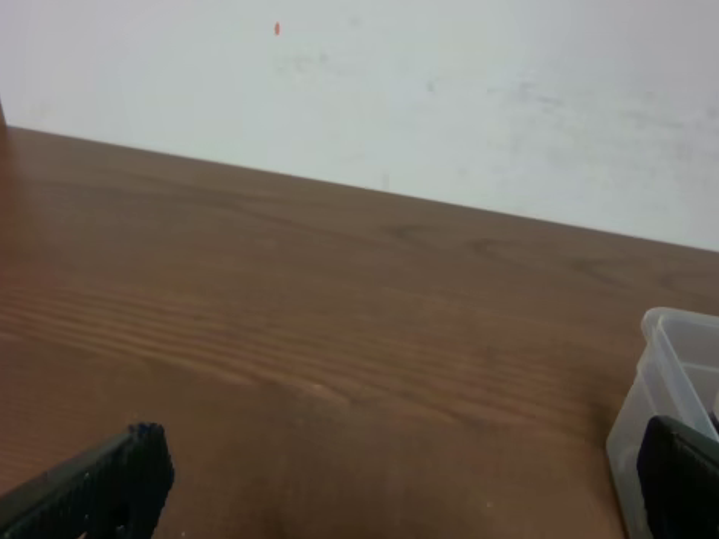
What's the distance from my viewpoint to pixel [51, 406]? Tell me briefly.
Looks like 29.9 cm.
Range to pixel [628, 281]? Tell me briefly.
49.5 cm from the camera.
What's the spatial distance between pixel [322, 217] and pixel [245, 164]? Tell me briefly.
I get 16.2 cm.
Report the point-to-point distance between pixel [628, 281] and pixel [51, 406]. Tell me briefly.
About 50.2 cm.
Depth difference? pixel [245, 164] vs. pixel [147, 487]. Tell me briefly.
Around 55.0 cm, I think.
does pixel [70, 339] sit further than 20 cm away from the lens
Yes.
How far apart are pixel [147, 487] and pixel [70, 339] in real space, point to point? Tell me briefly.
They're about 30.3 cm apart.
